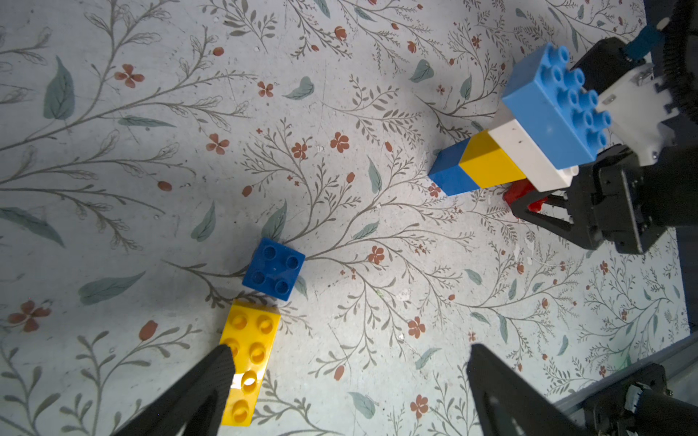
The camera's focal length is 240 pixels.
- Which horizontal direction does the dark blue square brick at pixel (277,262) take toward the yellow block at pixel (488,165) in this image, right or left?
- Right.
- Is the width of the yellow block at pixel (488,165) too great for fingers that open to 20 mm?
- Yes.
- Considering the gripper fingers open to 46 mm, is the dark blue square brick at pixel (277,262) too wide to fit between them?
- No.
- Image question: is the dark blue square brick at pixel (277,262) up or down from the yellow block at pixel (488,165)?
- Down.
